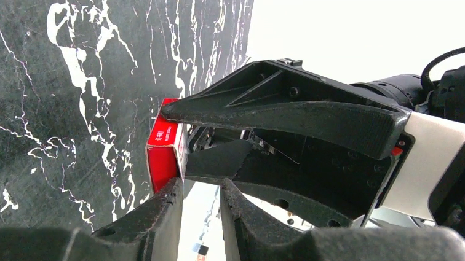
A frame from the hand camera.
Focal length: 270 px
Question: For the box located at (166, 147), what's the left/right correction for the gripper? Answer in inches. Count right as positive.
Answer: -0.7

